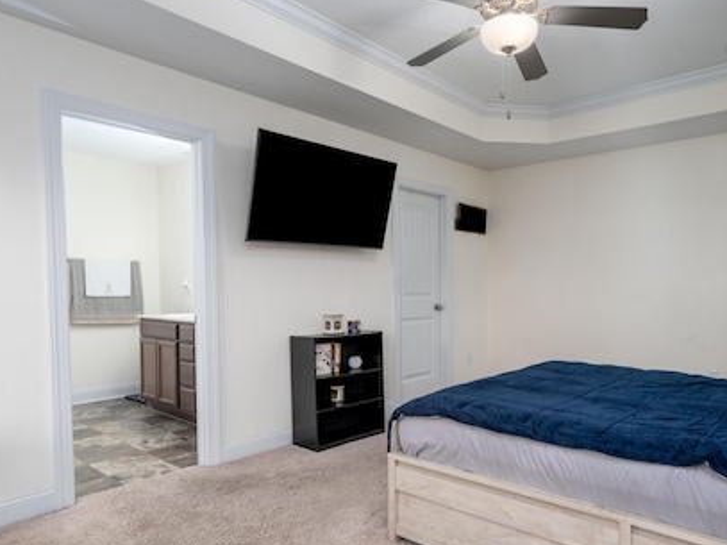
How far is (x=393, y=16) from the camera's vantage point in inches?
121

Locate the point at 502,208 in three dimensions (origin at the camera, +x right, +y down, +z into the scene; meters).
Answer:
(1.51, -0.68, 5.36)

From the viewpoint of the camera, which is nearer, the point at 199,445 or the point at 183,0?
the point at 183,0

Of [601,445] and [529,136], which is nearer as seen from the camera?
[601,445]

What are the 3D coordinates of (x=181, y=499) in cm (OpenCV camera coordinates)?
(-97, 124, 291)

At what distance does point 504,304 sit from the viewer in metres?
5.34

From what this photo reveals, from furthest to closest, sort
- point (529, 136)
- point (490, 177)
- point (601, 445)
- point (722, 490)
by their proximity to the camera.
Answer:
point (490, 177) → point (529, 136) → point (601, 445) → point (722, 490)

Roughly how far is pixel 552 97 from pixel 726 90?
126cm

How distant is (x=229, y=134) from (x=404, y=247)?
1.78 meters

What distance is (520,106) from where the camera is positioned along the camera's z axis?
4.35 m

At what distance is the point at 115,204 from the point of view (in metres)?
6.07

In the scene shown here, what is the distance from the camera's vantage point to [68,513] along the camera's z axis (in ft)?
9.23

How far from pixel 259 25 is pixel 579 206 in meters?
3.20

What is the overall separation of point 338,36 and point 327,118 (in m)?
0.82

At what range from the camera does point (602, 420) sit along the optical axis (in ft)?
5.83

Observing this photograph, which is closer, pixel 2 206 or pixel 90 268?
pixel 2 206

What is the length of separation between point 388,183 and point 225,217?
1320 mm

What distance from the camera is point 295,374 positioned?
386cm

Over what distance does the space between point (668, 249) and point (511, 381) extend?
2.51 metres

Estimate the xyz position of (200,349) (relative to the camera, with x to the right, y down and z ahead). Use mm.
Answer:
(-1014, 505, 3493)

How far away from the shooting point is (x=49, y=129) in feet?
9.64

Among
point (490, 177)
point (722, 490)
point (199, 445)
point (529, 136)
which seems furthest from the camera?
point (490, 177)

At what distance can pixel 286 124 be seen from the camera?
3885 mm
